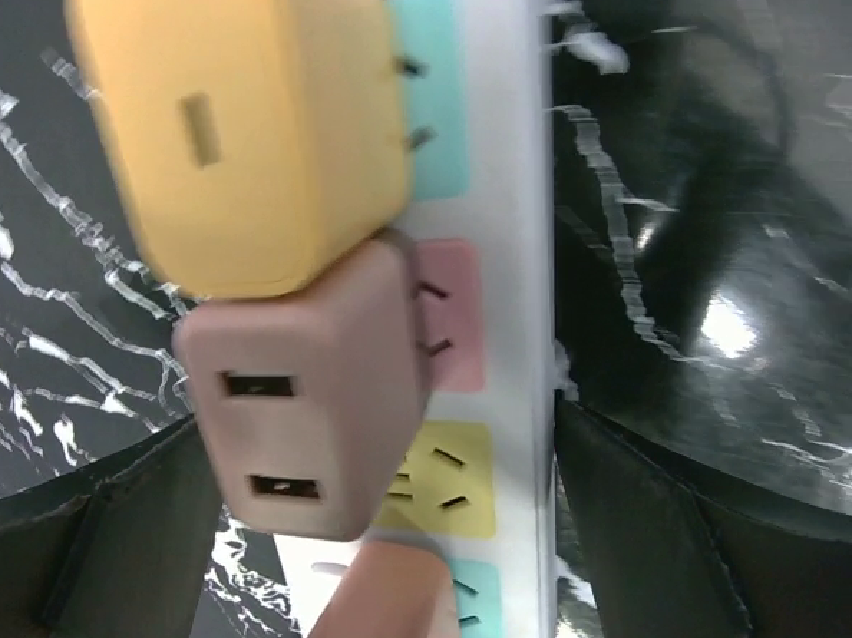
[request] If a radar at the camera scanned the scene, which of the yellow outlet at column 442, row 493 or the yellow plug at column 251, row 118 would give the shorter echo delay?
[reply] the yellow plug
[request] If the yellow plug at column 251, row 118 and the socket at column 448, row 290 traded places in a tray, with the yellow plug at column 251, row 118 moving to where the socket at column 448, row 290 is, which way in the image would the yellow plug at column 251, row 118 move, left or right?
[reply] right
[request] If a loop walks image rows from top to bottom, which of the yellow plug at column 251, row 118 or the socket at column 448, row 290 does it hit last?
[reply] the socket
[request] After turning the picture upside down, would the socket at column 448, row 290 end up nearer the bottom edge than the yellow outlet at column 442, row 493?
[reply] yes
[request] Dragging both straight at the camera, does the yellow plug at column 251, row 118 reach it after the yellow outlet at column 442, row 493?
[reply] no
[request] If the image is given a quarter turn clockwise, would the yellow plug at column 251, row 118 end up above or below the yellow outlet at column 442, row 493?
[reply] above
